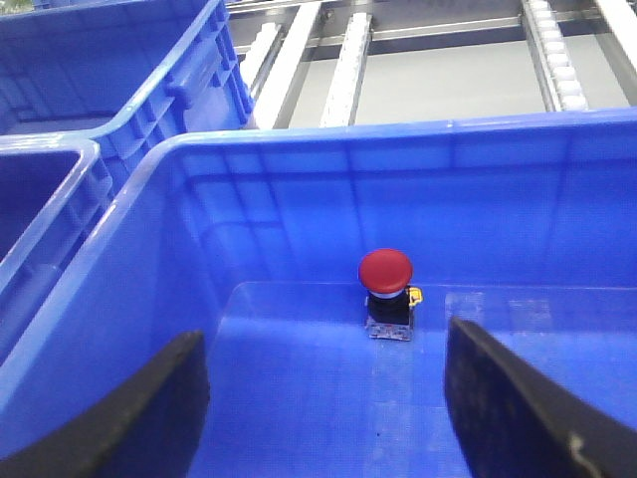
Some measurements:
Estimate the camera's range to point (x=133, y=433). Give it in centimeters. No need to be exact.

8 centimeters

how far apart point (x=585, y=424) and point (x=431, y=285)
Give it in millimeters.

339 millimeters

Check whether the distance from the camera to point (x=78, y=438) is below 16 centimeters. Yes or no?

yes

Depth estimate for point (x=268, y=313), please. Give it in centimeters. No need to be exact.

42 centimeters

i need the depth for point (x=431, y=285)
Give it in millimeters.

407 millimeters

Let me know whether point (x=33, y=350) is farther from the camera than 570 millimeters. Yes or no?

no

